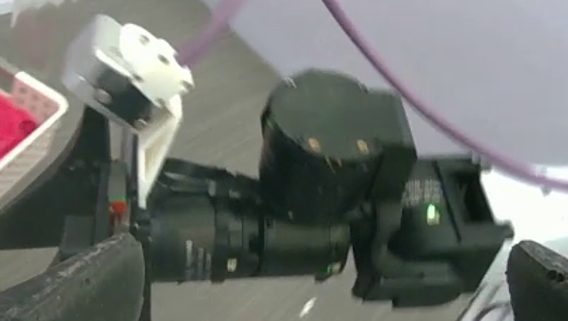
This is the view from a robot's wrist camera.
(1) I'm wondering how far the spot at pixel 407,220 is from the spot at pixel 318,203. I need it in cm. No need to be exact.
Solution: 7 centimeters
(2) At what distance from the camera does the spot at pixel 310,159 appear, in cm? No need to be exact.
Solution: 26 centimeters
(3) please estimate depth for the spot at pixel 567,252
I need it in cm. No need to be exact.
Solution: 35 centimeters
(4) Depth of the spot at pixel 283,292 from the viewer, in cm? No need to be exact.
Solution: 73 centimeters
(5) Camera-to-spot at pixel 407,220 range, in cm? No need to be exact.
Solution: 33 centimeters
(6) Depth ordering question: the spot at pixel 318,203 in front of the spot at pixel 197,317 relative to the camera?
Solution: Yep
